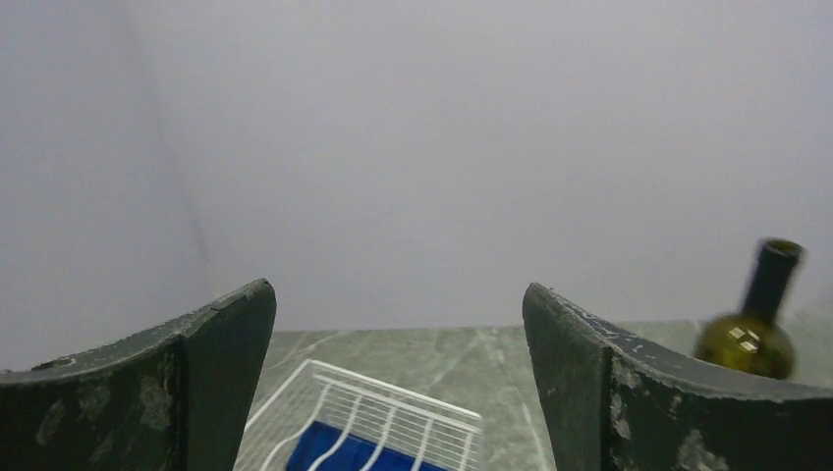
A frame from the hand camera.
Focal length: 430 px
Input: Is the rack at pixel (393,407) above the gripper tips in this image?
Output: no
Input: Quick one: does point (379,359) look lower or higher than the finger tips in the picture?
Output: lower
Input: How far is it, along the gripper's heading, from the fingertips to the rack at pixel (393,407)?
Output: 2.2 inches
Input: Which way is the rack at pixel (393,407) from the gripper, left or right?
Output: left
